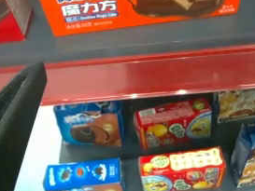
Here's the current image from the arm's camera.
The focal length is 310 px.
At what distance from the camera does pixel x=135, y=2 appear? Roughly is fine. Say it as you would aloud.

Twenty-two centimetres

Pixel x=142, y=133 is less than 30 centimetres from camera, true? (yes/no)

No

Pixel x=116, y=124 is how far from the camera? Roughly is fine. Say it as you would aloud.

Fifty-two centimetres

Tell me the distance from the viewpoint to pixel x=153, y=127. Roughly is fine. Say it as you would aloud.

Fifty-one centimetres

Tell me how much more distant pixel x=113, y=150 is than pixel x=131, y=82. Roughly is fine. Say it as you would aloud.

Thirty-three centimetres

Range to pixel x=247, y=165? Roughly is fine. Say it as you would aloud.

Forty-five centimetres

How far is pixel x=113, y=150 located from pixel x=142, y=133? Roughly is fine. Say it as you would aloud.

Seven centimetres

